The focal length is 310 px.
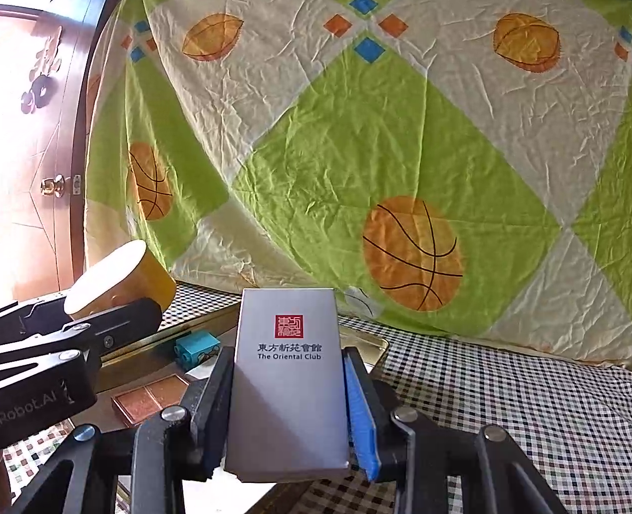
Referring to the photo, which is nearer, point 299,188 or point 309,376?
point 309,376

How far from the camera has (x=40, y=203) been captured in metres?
0.660

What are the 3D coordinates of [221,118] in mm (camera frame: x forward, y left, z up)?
(481, 160, 243)

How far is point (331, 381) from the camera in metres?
0.102

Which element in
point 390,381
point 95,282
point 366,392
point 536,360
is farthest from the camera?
point 536,360

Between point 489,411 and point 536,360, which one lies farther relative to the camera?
point 536,360

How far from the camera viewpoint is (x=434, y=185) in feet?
1.316

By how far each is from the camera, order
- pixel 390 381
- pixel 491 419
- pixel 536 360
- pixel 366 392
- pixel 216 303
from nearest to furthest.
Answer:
pixel 366 392
pixel 491 419
pixel 390 381
pixel 536 360
pixel 216 303

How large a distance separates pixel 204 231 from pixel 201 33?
413 mm

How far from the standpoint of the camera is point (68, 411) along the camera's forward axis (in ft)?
0.203

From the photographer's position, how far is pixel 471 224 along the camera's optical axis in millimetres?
393

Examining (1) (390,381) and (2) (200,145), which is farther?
(2) (200,145)

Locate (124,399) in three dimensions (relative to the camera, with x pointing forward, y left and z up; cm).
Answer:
(19.8, 15.5, -11.6)

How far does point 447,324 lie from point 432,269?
0.090 m

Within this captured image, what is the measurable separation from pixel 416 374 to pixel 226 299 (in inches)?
13.82

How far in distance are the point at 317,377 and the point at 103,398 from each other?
0.764 feet

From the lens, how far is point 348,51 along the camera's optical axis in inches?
15.87

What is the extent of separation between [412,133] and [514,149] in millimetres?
156

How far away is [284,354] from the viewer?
0.355 feet

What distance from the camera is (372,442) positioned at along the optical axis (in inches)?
2.75

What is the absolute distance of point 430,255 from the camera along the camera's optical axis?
16.44 inches

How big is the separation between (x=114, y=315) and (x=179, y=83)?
1.828 ft

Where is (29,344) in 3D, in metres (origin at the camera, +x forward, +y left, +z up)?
(0.070, 0.101, -0.030)
